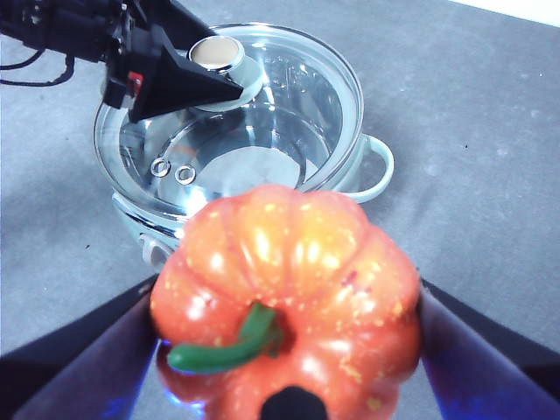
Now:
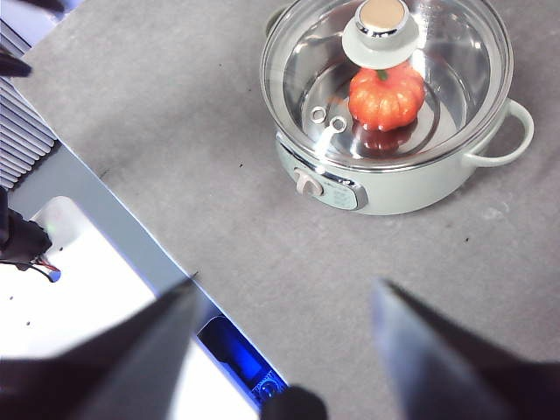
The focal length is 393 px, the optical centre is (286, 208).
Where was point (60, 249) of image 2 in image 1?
out of view
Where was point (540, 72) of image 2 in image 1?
[396, 123]
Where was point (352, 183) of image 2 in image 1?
hidden
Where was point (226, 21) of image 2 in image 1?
[76, 96]
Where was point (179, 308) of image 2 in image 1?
on the gripper
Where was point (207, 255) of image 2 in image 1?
hidden
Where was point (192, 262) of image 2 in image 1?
hidden
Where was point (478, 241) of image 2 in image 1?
hidden
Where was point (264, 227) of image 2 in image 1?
hidden
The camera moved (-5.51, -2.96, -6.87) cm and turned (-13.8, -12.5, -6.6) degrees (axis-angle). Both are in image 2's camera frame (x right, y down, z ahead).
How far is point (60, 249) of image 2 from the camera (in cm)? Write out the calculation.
In image 1: out of view, so can't triangulate
Estimated depth ≈ 54.5 cm
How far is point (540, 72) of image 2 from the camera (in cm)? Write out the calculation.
In image 1: (396, 123)
Lens distortion: small
Without the rotation = (396, 123) rotated by (13.8, 12.5, 6.6) degrees = (529, 23)
Parallax in y = 23 − 72 = -49 px
Pixels from centre = 23 − 208 = -185 px
Depth = (focal length × move down − pixels from centre × move ahead) ÷ parallax = (393 × (-2.96) − (-185) × (-6.87)) ÷ (-49) = (-1163.28 − 1270.95) ÷ (-49) = -2434.23 ÷ (-49) = 49.7 cm
